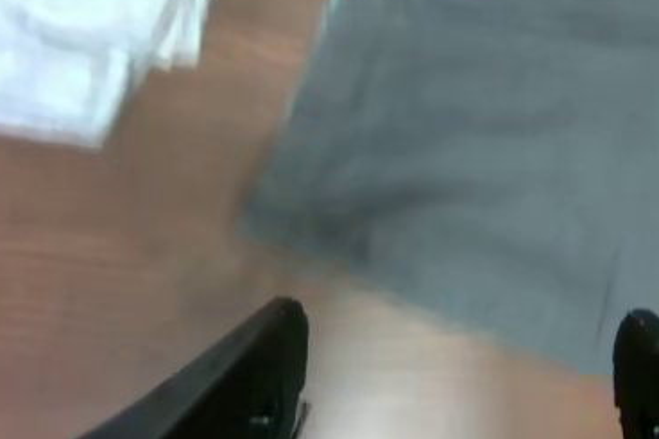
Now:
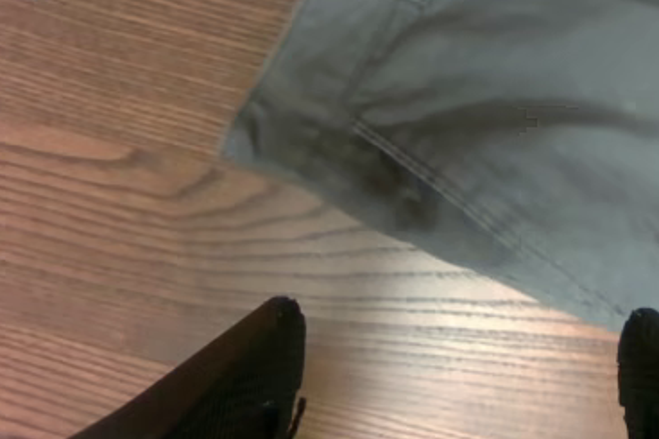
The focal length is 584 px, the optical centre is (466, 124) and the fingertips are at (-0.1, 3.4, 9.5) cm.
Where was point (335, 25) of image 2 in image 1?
[300, 150]
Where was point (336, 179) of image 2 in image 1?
[310, 234]
